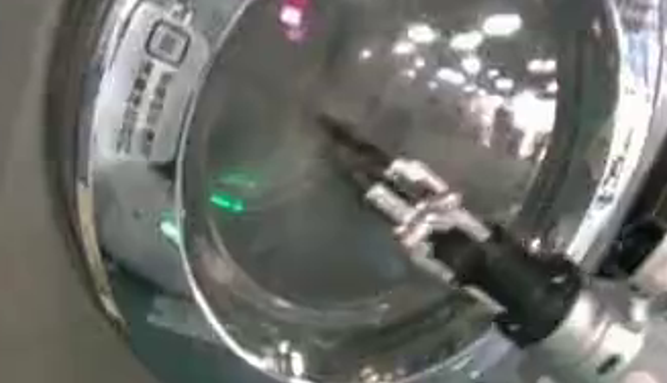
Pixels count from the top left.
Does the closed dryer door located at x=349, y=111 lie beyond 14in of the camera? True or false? true
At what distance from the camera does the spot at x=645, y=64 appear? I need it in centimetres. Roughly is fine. 59cm
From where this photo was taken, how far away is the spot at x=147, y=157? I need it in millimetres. 424mm
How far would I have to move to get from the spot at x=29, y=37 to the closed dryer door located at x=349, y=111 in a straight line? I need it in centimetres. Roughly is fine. 25cm
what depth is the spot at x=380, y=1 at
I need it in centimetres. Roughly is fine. 55cm
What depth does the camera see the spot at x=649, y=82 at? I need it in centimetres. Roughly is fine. 60cm
